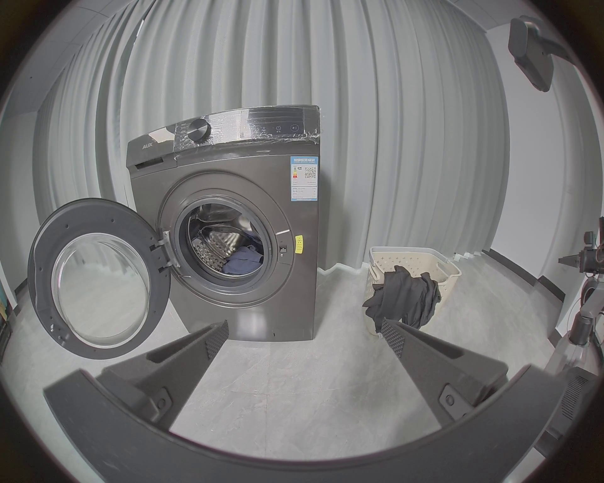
**Question:** Say whether the washing machine located at (309, 276) sits closer to the lens than the point at (293, 356) does. True or false?
**Answer:** true

**Question:** The point at (167, 281) and the point at (334, 335): how much farther off is the second one (cm)?
**Answer:** That's about 25.1 cm.

**Question:** Order the point at (277, 391) and the point at (347, 243) by distance to the camera: which is closest?
**Answer:** The point at (277, 391) is closest.

**Question:** For this image, determine the depth of the point at (367, 314). Measure in cm.
**Answer:** I'd estimate 56.2 cm.

**Question:** Judging from the image, how far is the point at (318, 301) from the washing machine located at (309, 276) (cm)?
**Answer:** It's about 47.5 cm.

**Question:** Checking: how far is the point at (367, 314) from the point at (277, 391) (cm)?
**Answer:** Roughly 44.1 cm in a straight line.

**Question:** How far from the camera would you say the point at (318, 301) is (cm)?
**Answer:** Roughly 90.8 cm.

**Question:** What distance is there between the point at (334, 335) and the point at (347, 243) (cm)?
**Answer:** My estimate is 65.4 cm.

